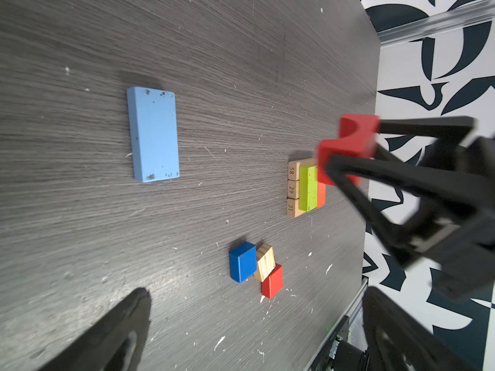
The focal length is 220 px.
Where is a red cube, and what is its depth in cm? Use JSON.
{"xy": [271, 280], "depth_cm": 28.1}
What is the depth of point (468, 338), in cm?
59.5
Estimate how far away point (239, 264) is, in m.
0.232
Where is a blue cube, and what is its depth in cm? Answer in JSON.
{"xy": [243, 261], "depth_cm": 23.5}
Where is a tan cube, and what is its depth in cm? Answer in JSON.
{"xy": [264, 261], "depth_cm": 26.7}
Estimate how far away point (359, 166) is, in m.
0.132
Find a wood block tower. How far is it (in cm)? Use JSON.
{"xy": [304, 188], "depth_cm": 31.1}
